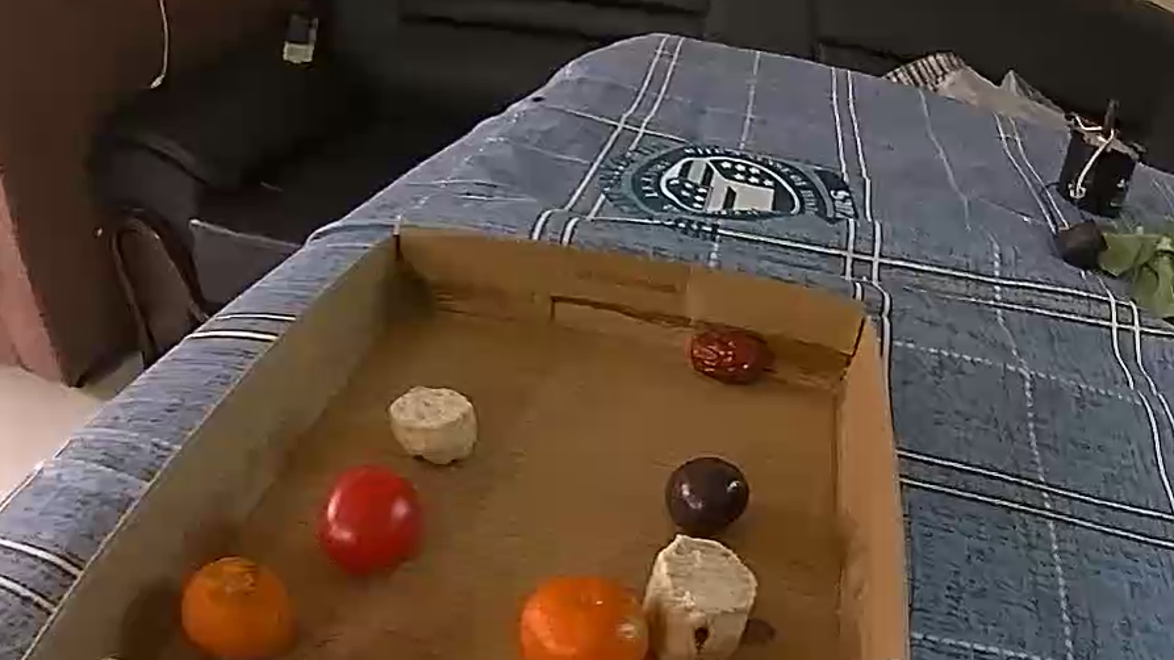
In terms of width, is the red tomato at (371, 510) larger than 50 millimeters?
No.
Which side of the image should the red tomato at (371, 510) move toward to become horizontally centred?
Right.
